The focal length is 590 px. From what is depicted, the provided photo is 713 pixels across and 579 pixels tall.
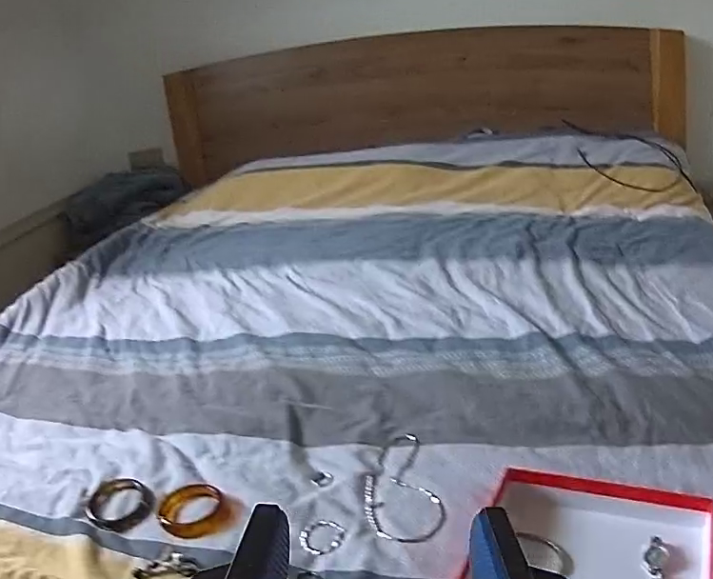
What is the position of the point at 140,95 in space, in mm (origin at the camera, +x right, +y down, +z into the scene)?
(-861, -796, 2165)

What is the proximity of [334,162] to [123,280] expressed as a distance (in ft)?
2.402

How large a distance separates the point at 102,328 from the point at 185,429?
1.486 feet

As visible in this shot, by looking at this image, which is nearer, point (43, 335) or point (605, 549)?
point (605, 549)

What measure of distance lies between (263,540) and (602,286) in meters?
0.971

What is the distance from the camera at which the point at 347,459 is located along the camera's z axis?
2.029ft

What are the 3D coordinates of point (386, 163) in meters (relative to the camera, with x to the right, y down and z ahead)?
(0.086, -0.369, 1.690)

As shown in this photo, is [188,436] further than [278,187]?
No

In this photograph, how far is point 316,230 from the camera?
1432 mm

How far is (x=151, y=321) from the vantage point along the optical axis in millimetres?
1058

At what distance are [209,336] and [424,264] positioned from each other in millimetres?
432

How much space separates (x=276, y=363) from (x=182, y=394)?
14.3cm

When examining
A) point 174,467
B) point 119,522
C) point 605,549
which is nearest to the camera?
point 605,549

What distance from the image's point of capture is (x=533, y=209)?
1426mm

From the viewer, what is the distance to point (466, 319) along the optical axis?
896 millimetres

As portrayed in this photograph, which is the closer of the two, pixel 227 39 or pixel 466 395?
pixel 466 395

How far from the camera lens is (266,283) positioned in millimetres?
1155

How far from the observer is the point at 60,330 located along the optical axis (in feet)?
3.548

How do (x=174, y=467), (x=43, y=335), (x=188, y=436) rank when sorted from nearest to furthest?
1. (x=174, y=467)
2. (x=188, y=436)
3. (x=43, y=335)

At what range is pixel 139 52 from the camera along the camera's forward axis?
82.68 inches

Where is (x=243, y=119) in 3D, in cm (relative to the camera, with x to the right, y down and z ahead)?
(-41.5, -63.2, 208.1)

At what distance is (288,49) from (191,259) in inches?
37.99

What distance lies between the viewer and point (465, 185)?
1.568 metres
